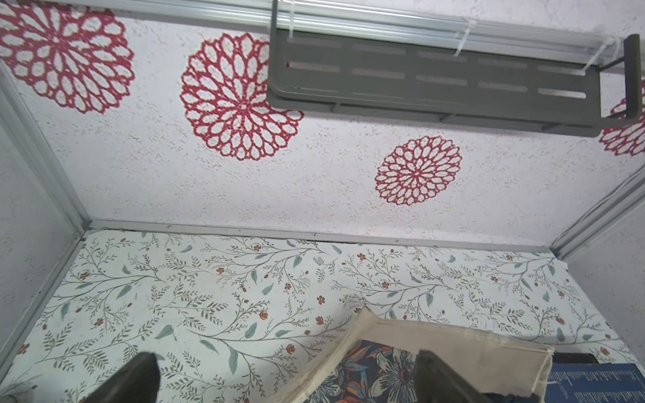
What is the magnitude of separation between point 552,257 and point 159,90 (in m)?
0.929

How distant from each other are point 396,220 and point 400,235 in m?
0.045

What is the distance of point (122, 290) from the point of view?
46.2cm

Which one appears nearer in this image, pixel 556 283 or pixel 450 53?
pixel 450 53

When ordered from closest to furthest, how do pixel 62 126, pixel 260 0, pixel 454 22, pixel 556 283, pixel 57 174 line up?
1. pixel 260 0
2. pixel 454 22
3. pixel 62 126
4. pixel 57 174
5. pixel 556 283

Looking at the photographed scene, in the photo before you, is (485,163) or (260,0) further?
(485,163)

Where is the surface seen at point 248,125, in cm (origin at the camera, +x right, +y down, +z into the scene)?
(-13.4, -12.4, 47.1)

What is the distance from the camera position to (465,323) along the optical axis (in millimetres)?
561

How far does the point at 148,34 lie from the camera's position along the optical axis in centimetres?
35.4

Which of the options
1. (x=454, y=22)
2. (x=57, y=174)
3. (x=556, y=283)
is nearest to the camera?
(x=454, y=22)

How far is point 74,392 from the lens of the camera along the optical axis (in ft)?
1.148

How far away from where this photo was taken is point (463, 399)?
0.072 m

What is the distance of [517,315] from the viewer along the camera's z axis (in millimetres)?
594

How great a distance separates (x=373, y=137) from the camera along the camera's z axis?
0.520 metres

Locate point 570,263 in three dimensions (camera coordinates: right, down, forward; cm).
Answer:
(64.0, 15.5, 78.6)

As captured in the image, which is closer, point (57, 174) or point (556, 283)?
point (57, 174)

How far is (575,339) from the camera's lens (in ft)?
1.900

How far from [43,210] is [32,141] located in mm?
143

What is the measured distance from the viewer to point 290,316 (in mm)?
497

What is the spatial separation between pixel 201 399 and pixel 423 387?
428mm

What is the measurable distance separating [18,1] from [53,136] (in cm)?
20.3

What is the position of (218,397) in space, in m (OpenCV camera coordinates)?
(-0.160, 0.282, 0.389)

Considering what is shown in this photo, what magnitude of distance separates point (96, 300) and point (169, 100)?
0.361 meters
